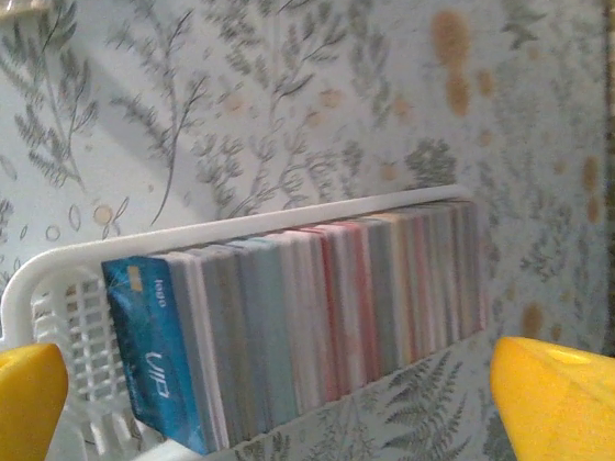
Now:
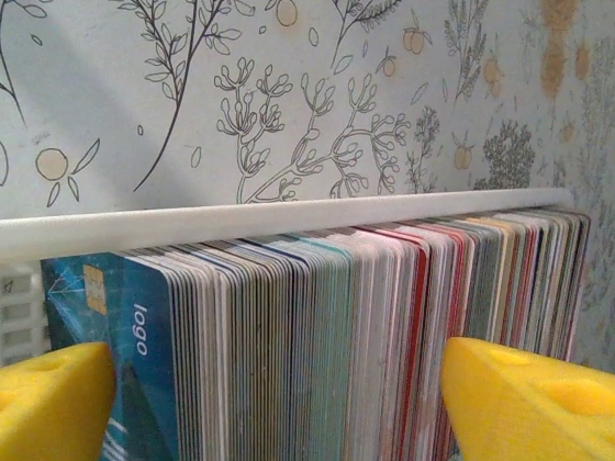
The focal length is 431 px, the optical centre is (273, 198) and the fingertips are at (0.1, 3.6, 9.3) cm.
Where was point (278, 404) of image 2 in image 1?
[242, 330]
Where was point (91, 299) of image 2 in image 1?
[133, 284]
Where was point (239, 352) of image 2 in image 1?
[213, 299]
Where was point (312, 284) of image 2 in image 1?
[250, 261]
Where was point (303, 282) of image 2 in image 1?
[244, 260]
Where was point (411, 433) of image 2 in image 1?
[342, 355]
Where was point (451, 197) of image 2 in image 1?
[358, 202]
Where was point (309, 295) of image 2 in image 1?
[250, 267]
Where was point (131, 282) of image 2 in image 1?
[151, 269]
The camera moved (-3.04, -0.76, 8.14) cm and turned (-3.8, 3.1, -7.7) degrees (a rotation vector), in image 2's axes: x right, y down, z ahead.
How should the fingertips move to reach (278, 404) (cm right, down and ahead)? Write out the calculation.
Match in image 1: (242, 330)
Lens distortion: small
With the camera's turn undone = (242, 330) rotated by (3.8, -3.1, 7.7) degrees = (204, 293)
Disparity in y = 293 − 404 = -111 px
Pixels from centre = 293 − 198 = 95 px
Depth = (focal length × move down − pixels from centre × move ahead) ÷ disparity = (431 × (-0.76) − 95 × 8.14) ÷ (-111) = (-327.56 − 773.3) ÷ (-111) = -1100.86 ÷ (-111) = 9.9 cm
Right of the camera = (x − centre x) × depth ÷ focal length = (278 − 273) × 9.9 ÷ 431 = 0.1 cm
Down from the camera = (y − centre y) × depth ÷ focal length = (404 − 198) × 9.9 ÷ 431 = 4.7 cm
Offset = (right, down, depth) − fingertips = (0.1, 4.7, 9.9) − (0.1, 3.6, 9.3) = (0.0, 1.1, 0.6) cm
Between the fingers? maybe
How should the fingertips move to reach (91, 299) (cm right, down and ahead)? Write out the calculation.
Match in image 1: (133, 284)
Lens distortion: small
With the camera's turn undone = (133, 284) rotated by (3.8, -3.1, 7.7) degrees = (100, 235)
Disparity in y = 235 − 299 = -64 px
Pixels from centre = 235 − 198 = 37 px
Depth = (focal length × move down − pixels from centre × move ahead) ÷ disparity = (431 × (-0.76) − 37 × 8.14) ÷ (-64) = (-327.56 − 301.18) ÷ (-64) = -628.74 ÷ (-64) = 9.8 cm
Right of the camera = (x − centre x) × depth ÷ focal length = (91 − 273) × 9.8 ÷ 431 = -4.1 cm
Down from the camera = (y − centre y) × depth ÷ focal length = (299 − 198) × 9.8 ÷ 431 = 2.3 cm
Offset = (right, down, depth) − fingertips = (-4.1, 2.3, 9.8) − (0.1, 3.6, 9.3) = (-4.2, -1.3, 0.5) cm
Between the fingers? maybe
